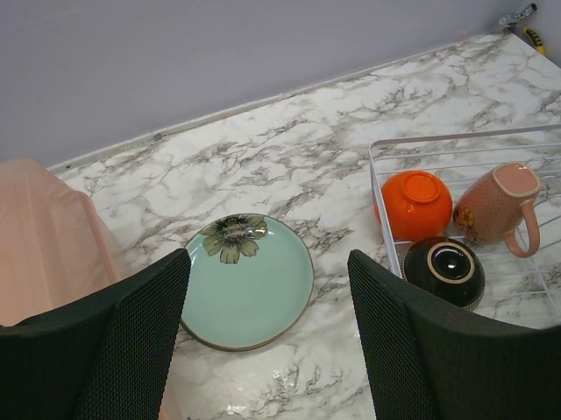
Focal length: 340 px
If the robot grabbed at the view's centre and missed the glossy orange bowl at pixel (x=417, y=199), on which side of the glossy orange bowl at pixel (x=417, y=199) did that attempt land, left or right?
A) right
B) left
B
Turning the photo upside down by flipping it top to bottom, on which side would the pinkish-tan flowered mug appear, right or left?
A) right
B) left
A
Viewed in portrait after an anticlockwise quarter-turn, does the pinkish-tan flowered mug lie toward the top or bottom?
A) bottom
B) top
B
